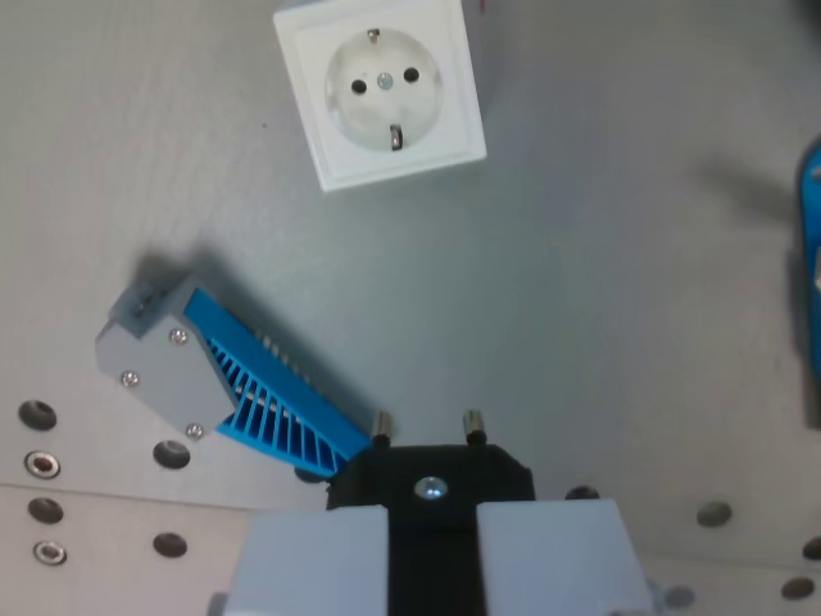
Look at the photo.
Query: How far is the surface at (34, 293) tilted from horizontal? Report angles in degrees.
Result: 0 deg
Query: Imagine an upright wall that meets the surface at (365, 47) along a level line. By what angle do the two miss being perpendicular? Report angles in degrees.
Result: 47 deg
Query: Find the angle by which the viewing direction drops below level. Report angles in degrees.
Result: 63 deg
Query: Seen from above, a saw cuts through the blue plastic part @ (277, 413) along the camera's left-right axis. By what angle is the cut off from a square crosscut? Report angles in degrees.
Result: 39 deg
